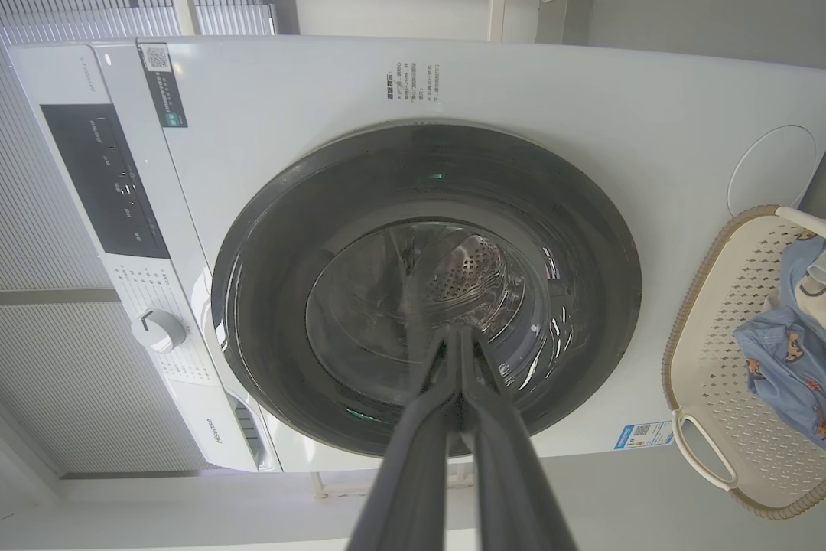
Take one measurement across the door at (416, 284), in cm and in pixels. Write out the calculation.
Physical size ≈ 44.7 cm
Edge pixels: (220, 315), (636, 251)
Apparent size = √((636 − 220)² + (315 − 251)²) = 421 px
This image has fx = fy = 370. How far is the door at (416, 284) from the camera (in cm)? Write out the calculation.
Depth = focal length × physical size ÷ apparent size = 370 × 44.7 ÷ 421 = 39.3 cm
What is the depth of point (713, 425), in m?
0.49
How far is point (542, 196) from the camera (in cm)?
36.2
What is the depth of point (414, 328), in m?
0.54
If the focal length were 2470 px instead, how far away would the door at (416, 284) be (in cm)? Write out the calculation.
Depth = focal length × physical size ÷ apparent size = 2470 × 44.7 ÷ 421 = 262.3 cm
